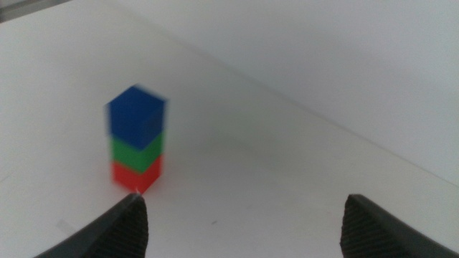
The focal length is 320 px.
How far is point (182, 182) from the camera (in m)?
0.495
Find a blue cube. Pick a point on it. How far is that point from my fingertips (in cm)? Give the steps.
Where the fingertips would meet: pixel (247, 214), depth ≈ 11.9 cm
Blue cube: pixel (136, 107), depth ≈ 37.8 cm
Forward = object depth - fingertip depth = 37.8 - 11.9 = 25.9 cm
Right of the fingertips ≈ -11.5 cm
Down from the fingertips ≈ -5.6 cm
Straight-line distance = √(forward² + right² + down²) = √(25.9² + (-11.5)² + (-5.6)²) = 28.9 cm
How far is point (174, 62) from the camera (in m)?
0.682
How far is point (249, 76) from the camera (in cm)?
71.3
